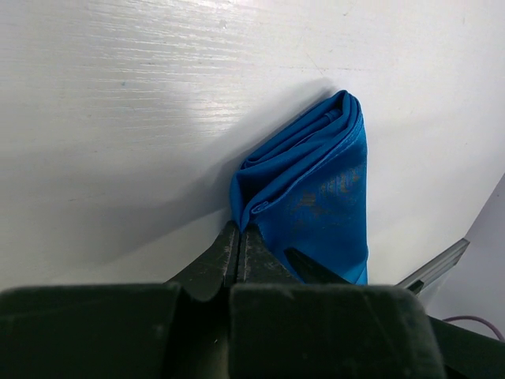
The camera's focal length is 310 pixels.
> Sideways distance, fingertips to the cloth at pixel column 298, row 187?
right by 3.0 cm
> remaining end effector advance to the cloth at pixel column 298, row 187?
2.6 cm
